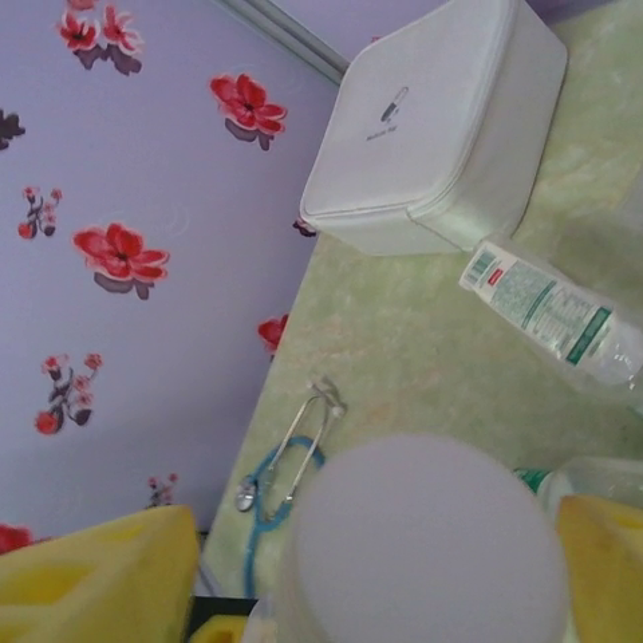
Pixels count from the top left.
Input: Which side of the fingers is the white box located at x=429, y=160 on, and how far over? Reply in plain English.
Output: 5.2 centimetres to the right, more or less.
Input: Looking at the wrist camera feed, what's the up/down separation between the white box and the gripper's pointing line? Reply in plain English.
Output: 1.2 centimetres up relative to the gripper axis.
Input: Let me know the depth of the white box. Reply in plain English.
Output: About 43.9 centimetres.
